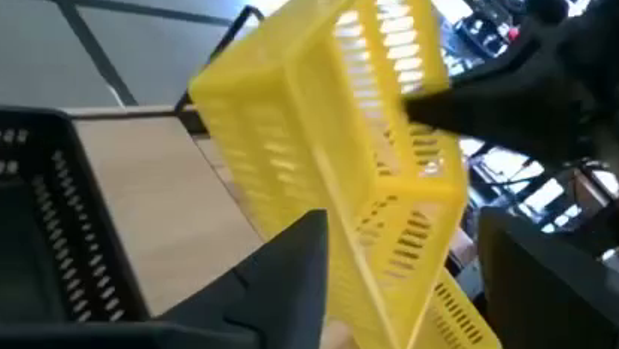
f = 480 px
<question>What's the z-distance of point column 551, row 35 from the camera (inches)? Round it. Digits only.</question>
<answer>9</answer>
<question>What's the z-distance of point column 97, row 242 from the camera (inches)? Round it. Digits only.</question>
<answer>11</answer>
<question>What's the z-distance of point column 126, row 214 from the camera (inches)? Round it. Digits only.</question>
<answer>15</answer>
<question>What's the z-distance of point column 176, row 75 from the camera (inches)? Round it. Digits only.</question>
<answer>85</answer>
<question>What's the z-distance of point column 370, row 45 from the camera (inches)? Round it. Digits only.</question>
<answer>9</answer>
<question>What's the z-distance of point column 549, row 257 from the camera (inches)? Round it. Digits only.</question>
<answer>3</answer>
